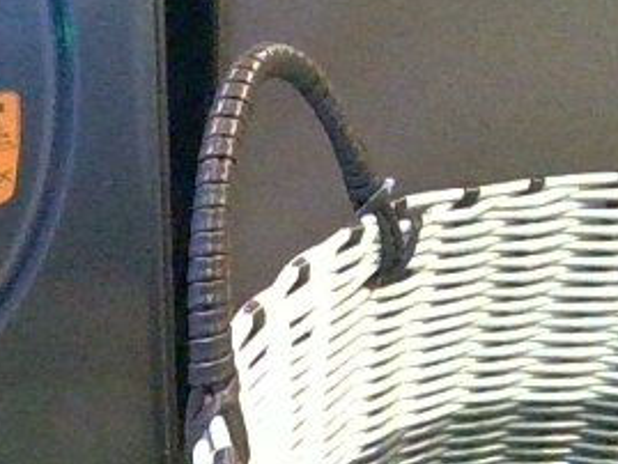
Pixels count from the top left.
Give me the range from the camera to pixel x=168, y=58.
[A] 12.0 centimetres
[B] 84.8 centimetres
[C] 23.0 centimetres
[D] 44.2 centimetres
Answer:
D
Less than 26 centimetres from the camera: is that where the basket at pixel x=561, y=384 is?
[A] Yes
[B] No
Answer:
B
what is distance of pixel x=53, y=320 to the camera
[A] 33.4 centimetres
[B] 23.1 centimetres
[C] 48.5 centimetres
[D] 70.3 centimetres
Answer:
C
Is pixel x=577, y=102 less than 80 centimetres out from the lens?
[A] No
[B] Yes
Answer:
B
Q: distance between the basket at pixel x=561, y=384 and pixel x=256, y=325?
[A] 22.6 centimetres
[B] 11.7 centimetres
Answer:
A
Tell me the distance between the camera and pixel x=518, y=152.
[A] 47.3 centimetres
[B] 96.0 centimetres
Answer:
A
Compare pixel x=469, y=157 with pixel x=256, y=325: which one is closer to the camera?
[A] pixel x=469, y=157
[B] pixel x=256, y=325
Answer:
B
Please report the distance between the lens and pixel x=589, y=223.
[A] 69.9 centimetres
[B] 26.4 centimetres
[C] 42.9 centimetres
[D] 16.2 centimetres
Answer:
C
